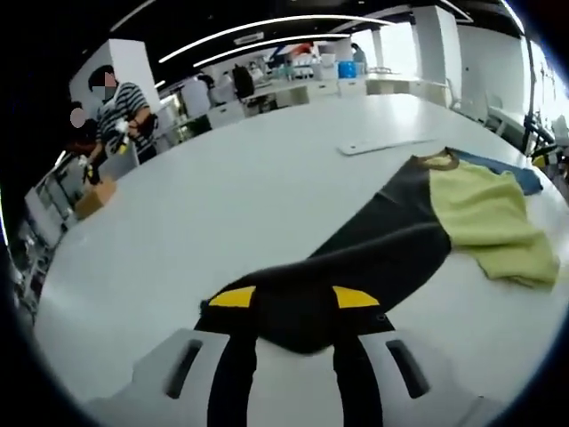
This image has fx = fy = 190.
How far away does the point at (201, 124) sit from the point where this was shot? Use inches. Tell me briefly.
Looks like 88.7 inches.
How far into the scene is the point at (353, 66), counting from the camera? Use inches. Tell me briefly.
I'd estimate 72.9 inches.
Answer this for the image: the point at (229, 188) closer to the camera than the point at (232, 140)?
Yes
At what distance from the camera does the point at (348, 130) appear? Use inches. Tell me briefly.
Estimated at 18.4 inches.
How far does the point at (244, 176) lie from the point of view of this shot? Use inches. Tell me briefly.
Its depth is about 14.9 inches.
depth from camera for the point at (220, 139)
Use inches. Tell me briefly.
Depth: 25.7 inches.
